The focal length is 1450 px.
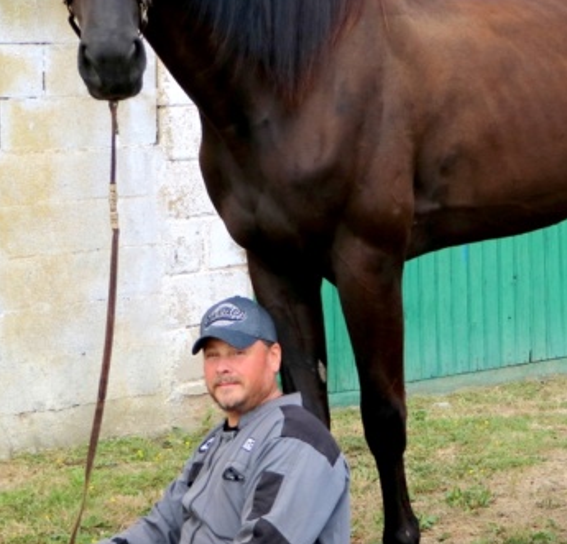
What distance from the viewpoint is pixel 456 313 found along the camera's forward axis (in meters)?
7.24

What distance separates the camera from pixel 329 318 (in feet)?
22.3

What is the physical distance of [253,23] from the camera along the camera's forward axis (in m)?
3.85

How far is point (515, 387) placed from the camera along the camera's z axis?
7.37 m

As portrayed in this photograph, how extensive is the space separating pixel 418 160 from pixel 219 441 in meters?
1.07

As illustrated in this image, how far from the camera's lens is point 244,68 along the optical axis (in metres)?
3.85

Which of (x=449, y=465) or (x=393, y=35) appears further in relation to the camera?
(x=449, y=465)

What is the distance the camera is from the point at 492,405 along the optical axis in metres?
6.99

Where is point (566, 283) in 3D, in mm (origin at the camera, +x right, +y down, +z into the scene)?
(1485, 60, 7589)

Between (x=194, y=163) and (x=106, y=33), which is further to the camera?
(x=194, y=163)

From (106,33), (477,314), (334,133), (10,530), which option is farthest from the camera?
(477,314)

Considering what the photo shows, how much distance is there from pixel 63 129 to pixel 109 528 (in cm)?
184

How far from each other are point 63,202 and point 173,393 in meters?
1.01

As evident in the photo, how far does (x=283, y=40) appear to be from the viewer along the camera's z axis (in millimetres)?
3890

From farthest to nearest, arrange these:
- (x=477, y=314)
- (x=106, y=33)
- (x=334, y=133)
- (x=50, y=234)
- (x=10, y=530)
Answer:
(x=477, y=314) > (x=50, y=234) > (x=10, y=530) > (x=334, y=133) > (x=106, y=33)

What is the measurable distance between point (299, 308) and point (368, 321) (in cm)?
23

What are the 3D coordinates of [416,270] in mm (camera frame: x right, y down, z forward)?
(647, -8, 7034)

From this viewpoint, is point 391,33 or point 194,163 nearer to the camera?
point 391,33

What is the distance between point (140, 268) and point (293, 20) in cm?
260

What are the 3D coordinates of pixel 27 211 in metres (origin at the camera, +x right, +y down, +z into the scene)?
(-1.07, -0.25, 6.05)

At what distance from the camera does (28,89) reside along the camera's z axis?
19.7 feet

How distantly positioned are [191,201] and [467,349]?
174 cm

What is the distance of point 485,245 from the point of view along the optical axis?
730cm
